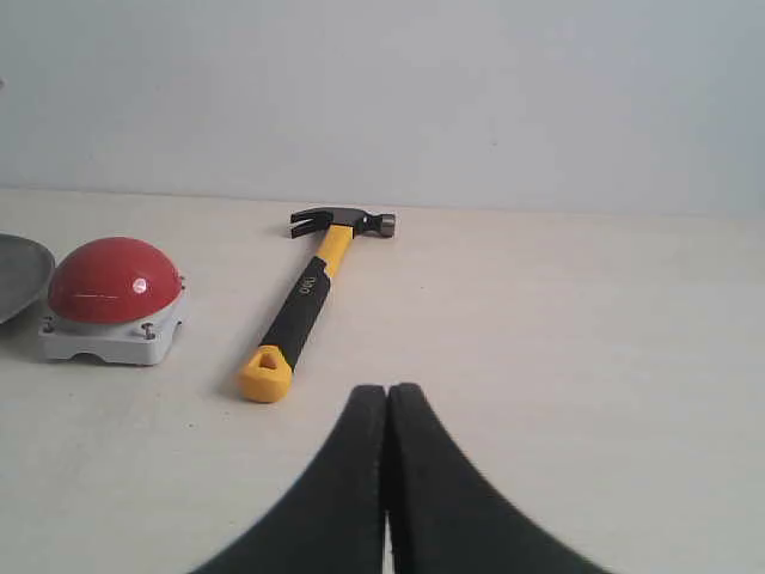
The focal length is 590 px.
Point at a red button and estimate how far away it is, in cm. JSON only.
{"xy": [114, 299], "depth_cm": 38.1}
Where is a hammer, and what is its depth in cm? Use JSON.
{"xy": [305, 306], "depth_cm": 44.4}
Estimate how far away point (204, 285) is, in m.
0.51
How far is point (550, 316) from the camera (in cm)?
49.3
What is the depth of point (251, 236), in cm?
60.3
